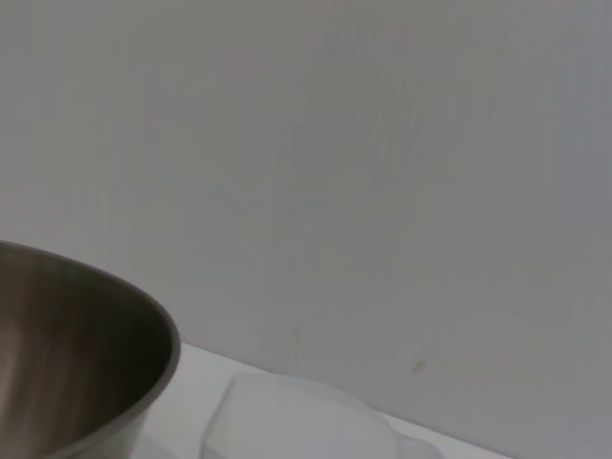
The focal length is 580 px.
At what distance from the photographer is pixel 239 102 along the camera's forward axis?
389mm

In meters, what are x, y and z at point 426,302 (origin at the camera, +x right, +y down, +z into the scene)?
(0.074, 0.046, 0.375)

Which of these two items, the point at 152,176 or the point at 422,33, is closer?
the point at 422,33

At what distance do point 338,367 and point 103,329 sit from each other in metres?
0.188

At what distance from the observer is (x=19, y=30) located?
1.419 ft

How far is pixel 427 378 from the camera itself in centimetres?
38.4

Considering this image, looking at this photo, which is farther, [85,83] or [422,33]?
[85,83]

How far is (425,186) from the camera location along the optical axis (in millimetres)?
361

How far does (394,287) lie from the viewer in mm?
380

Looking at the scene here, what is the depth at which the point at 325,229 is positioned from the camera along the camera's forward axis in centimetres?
38.7

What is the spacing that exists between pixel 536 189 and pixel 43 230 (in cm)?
37.0

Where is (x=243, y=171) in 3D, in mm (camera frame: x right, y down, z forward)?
(-48, -41, 398)

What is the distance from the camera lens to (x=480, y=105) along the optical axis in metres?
0.342

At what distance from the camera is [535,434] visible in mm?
369

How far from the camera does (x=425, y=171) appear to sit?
0.360 meters

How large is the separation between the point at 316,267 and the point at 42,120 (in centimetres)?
23.9

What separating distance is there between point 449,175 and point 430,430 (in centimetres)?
17.1

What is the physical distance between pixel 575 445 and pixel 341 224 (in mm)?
200

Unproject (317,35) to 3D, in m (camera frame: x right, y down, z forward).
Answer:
(0.003, -0.122, 0.363)

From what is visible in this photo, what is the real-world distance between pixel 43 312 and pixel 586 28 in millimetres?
315
